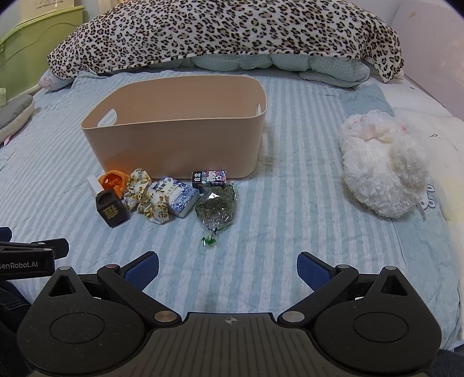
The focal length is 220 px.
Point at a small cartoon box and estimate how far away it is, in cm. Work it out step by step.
Position in the image: (209, 178)
Edges: (191, 182), (226, 180)
Span in pixels = sqrt((226 - 191)^2 + (182 - 180)^2) = 35 px
Physical span ≈ 5.1 cm
Distance from the camera = focal length * physical span / span in pixels = 220 * 5.1 / 35 = 32.1 cm
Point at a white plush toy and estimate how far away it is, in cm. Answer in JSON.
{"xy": [382, 171], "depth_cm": 26.9}
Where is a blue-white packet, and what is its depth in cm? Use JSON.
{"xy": [180, 195], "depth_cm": 30.3}
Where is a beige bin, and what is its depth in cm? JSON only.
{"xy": [180, 139], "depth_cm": 27.9}
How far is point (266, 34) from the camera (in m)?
0.56
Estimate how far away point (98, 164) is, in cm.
37.7
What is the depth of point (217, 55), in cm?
65.0
